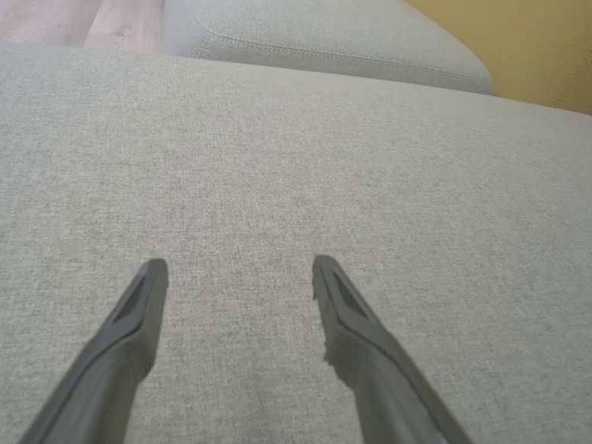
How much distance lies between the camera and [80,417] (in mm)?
56

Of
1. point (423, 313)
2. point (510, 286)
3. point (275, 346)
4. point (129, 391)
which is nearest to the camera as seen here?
point (129, 391)

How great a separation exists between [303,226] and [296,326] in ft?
0.189

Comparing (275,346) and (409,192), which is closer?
(275,346)

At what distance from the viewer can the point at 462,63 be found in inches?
27.33

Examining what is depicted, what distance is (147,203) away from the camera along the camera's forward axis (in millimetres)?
176

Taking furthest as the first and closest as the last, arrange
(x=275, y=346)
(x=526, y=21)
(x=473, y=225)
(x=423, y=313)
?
(x=526, y=21) > (x=473, y=225) > (x=423, y=313) > (x=275, y=346)

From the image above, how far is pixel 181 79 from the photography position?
0.939 ft

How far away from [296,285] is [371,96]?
238mm

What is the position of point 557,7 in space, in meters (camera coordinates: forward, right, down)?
(0.675, 0.429, -0.354)

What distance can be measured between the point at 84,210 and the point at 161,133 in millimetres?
78

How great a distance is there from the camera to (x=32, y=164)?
6.86 inches

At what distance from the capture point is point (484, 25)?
80.7 cm

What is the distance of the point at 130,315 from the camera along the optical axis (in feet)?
0.260

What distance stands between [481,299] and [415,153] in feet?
0.397

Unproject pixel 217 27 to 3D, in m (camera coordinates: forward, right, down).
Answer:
(0.546, -0.116, -0.287)

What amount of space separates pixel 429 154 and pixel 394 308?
148 millimetres

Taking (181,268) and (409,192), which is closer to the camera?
(181,268)

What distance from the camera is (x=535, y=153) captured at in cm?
33.5

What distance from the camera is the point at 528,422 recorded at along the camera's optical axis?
0.156 m

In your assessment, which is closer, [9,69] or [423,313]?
[423,313]

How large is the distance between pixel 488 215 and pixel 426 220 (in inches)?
1.91

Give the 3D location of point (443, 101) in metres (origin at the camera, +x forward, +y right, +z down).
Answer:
(0.388, 0.141, -0.116)
